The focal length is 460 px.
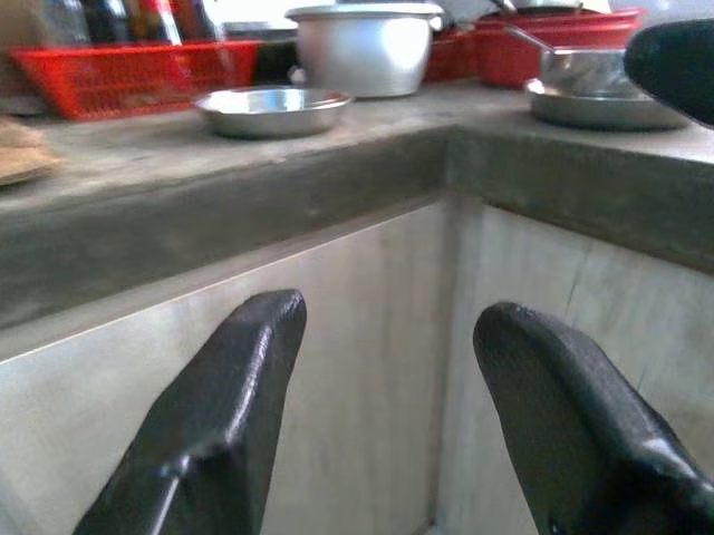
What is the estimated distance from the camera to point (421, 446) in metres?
0.805

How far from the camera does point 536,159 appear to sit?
0.461 metres

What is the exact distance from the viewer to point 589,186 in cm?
42.8

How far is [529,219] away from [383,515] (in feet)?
1.982

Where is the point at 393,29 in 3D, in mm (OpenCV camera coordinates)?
(48, -339, 651)

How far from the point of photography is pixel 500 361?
0.310 feet

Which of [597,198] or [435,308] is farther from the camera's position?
[435,308]

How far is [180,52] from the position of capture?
0.636m

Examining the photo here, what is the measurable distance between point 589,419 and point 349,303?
0.483 m

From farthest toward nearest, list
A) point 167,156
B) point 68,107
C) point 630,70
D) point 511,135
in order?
point 68,107, point 511,135, point 167,156, point 630,70

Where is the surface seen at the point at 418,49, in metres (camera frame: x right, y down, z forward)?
(0.091, -0.334, 0.702)

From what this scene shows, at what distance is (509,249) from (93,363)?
453 mm

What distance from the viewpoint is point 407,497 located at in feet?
2.781

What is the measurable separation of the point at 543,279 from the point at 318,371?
0.289 metres

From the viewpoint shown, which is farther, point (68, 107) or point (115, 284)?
point (68, 107)

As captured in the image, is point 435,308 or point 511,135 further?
point 435,308

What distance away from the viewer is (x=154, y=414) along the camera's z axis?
63mm

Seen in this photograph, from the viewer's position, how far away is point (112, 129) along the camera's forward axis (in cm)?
54.9

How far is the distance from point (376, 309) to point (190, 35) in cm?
49.8

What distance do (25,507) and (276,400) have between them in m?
0.437

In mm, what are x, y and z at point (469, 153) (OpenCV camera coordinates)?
(125, -129, 522)

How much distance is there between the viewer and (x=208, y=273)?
1.333 feet

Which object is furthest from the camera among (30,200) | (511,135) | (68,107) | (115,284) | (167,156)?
(68,107)
